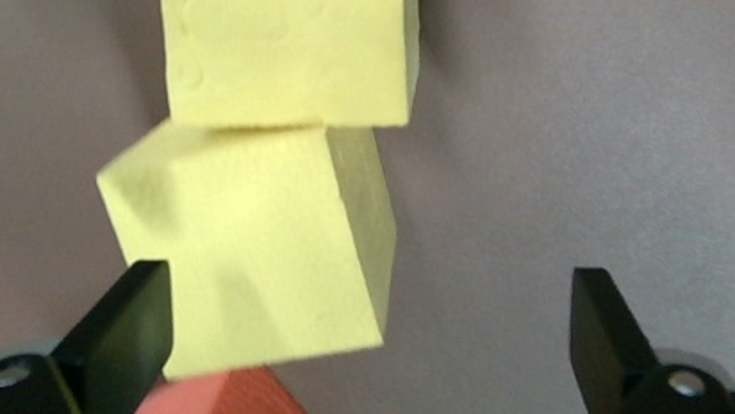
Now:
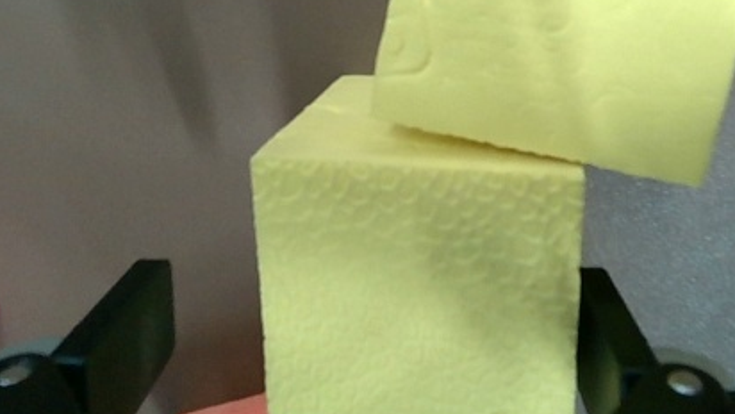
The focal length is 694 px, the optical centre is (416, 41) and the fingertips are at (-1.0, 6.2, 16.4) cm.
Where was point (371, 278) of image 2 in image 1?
[204, 241]
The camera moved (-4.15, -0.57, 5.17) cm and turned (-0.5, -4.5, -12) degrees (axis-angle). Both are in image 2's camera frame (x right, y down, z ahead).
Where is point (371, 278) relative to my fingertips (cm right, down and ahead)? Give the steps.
Match in image 1: (204, 241)
Lens distortion: small
With the camera's turn undone = (204, 241) rotated by (0.5, 4.5, 12) degrees = (227, 188)
Parallax in x = 227 - 371 = -144 px
Pixels from centre = 227 - 416 = -189 px
Depth = (focal length * move right - pixels from centre * move ahead) / parallax = (694 * (-4.15) - (-189) * 5.17) / (-144) = (-2880.1 - (-977.13)) / (-144) = -1902.97 / (-144) = 13.2 cm
Right of the camera = (x - centre x) * depth / focal length = (371 - 416) * 13.2 / 694 = -0.9 cm
Down from the camera = (y - centre y) * depth / focal length = (278 - 41) * 13.2 / 694 = 4.5 cm
From the fingertips = (right, down, depth) - fingertips = (-0.9, 4.5, 13.2) - (-1.0, 6.2, 16.4) = (0.1, -1.7, -3.2) cm
Is that point where the fingertips would close? no
